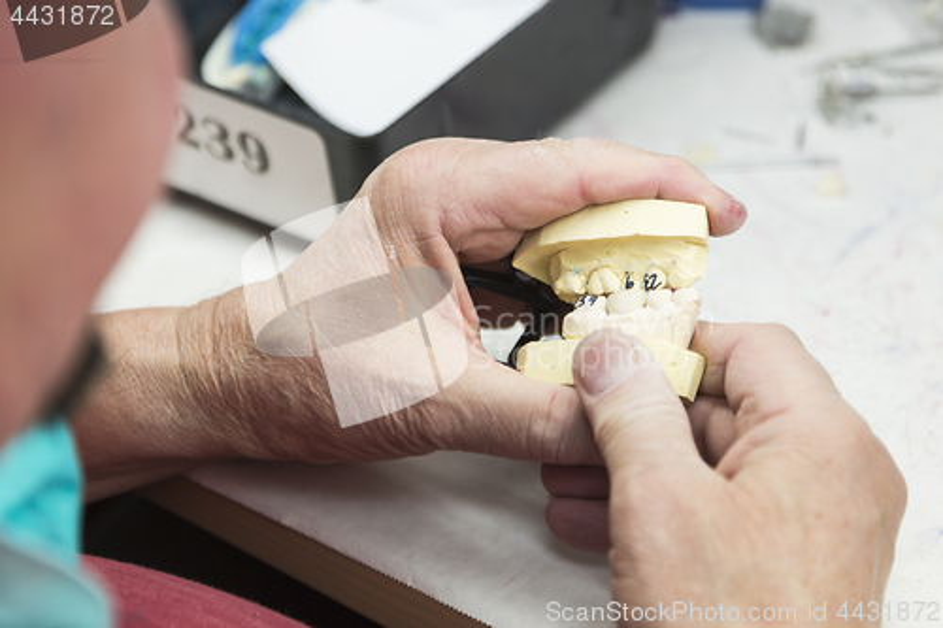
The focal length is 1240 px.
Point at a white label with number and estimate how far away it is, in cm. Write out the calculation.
Location: (248, 159)
Edge pixels: (178, 125), (336, 200)
Size in the image = sqrt((336 - 178)^2 + (200 - 125)^2) = 175 px
Real size: about 7.5 cm
Depth = focal length * real size / size in the image = 1240 * 7.5 / 175 = 53.1 cm
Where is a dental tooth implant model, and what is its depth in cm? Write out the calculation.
Location: (621, 283)
Edge pixels: (517, 355), (706, 259)
Size in the image = sqrt((706 - 517)^2 + (355 - 259)^2) = 212 px
Real size: about 7.0 cm
Depth = focal length * real size / size in the image = 1240 * 7.0 / 212 = 40.9 cm
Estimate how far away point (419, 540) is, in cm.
43.0
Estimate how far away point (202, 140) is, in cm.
53.8
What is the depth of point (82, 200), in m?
0.27
